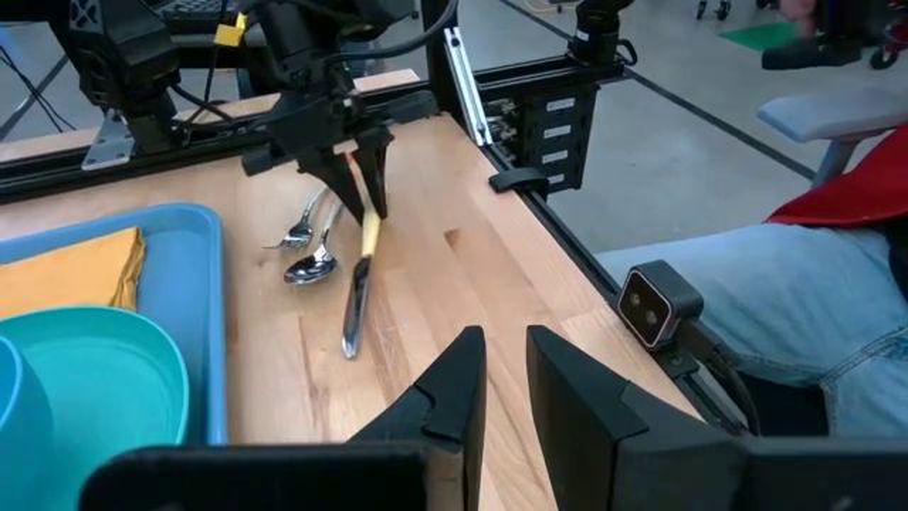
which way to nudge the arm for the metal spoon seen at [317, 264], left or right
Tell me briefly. Left, judging by the image.
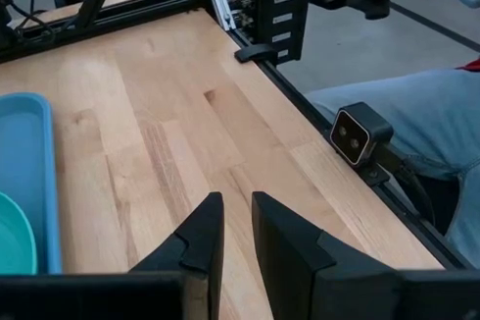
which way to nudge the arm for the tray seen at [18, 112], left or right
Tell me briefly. Left, judging by the image.
